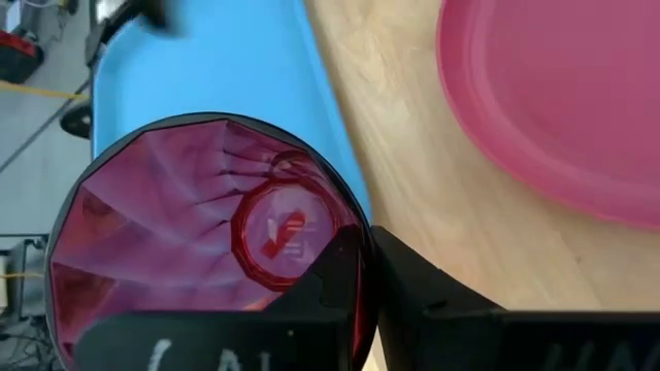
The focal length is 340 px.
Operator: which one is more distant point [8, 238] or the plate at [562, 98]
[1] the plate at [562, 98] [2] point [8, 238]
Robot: 2
